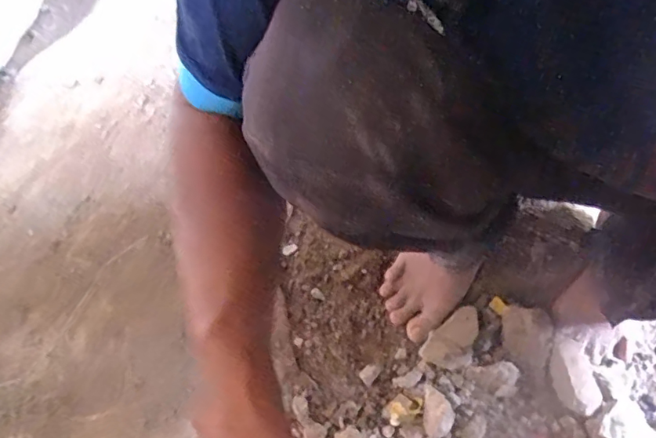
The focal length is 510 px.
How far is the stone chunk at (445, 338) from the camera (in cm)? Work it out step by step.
Endpoints: (458, 308), (458, 369)
True span: about 7.4 cm
Span in pixels = 369 - 308 = 61 px
Depth = focal length * true span / span in pixels = 510 * 7.4 / 61 = 61.9 cm
